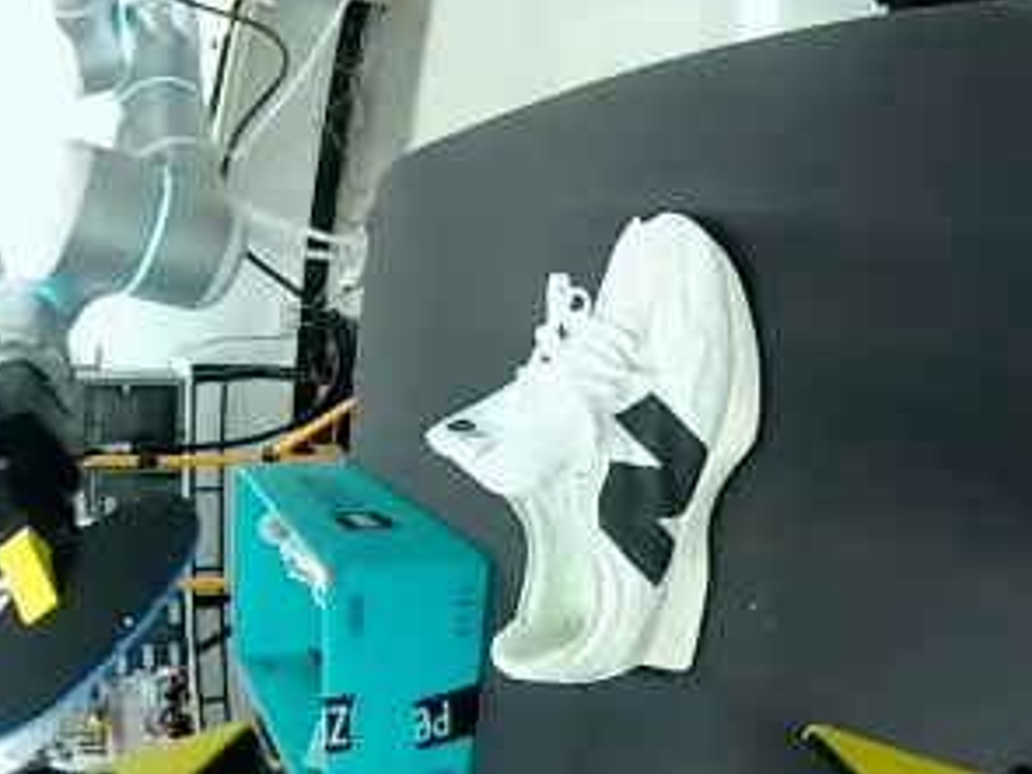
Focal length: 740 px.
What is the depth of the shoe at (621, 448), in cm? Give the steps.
Actual span ≈ 18.0 cm
Opposite edges: (435, 448), (750, 448)
Span in the image = 750 - 435 = 315 px
Depth = focal length · actual span / span in the image = 740 · 18.0 / 315 = 42.3 cm
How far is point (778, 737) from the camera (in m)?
0.40
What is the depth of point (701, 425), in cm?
40.5
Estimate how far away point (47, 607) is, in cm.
29.0
